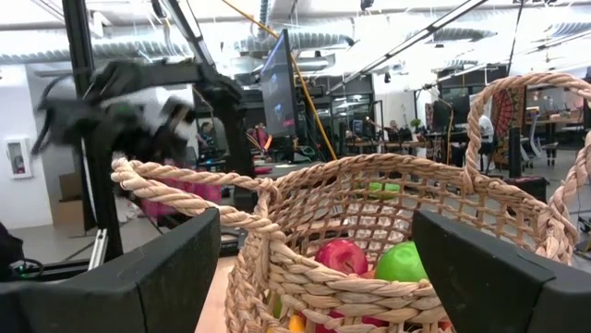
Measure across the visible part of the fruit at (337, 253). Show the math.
Actual span ≈ 6.9 cm
Edges: (320, 247), (367, 264)
Apparent span = √((367 − 320)² + (264 − 247)²) = 50 px
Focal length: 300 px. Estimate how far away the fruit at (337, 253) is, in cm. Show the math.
Depth = focal length × actual span / apparent span = 300 × 6.9 / 50 = 41.4 cm
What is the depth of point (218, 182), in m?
0.25
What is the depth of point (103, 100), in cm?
45.7
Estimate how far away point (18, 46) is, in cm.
427.8
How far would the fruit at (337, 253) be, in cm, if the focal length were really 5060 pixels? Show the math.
Depth = focal length × actual span / apparent span = 5060 × 6.9 / 50 = 698.3 cm
